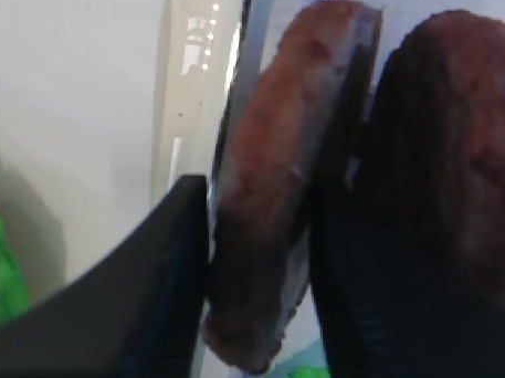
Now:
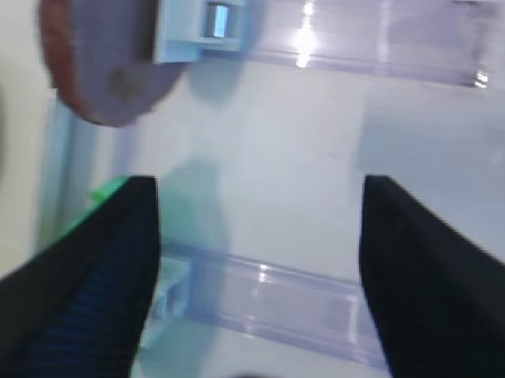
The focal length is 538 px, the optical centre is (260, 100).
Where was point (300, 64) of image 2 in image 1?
out of view
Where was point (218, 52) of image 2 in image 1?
hidden
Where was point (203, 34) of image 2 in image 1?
hidden
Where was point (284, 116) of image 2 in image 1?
hidden
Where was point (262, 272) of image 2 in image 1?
out of view
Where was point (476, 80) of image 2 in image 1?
out of view
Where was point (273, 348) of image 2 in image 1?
out of view
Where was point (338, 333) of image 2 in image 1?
out of view
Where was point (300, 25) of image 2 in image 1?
out of view
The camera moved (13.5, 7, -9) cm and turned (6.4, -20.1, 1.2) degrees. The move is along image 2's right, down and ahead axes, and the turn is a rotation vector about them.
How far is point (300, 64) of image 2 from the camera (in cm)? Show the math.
Same point in image 1: out of view, so can't triangulate
Depth by eye ≈ 23.6 cm
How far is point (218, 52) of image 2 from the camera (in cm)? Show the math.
Same point in image 1: hidden, so can't triangulate
Depth by eye ≈ 24.8 cm
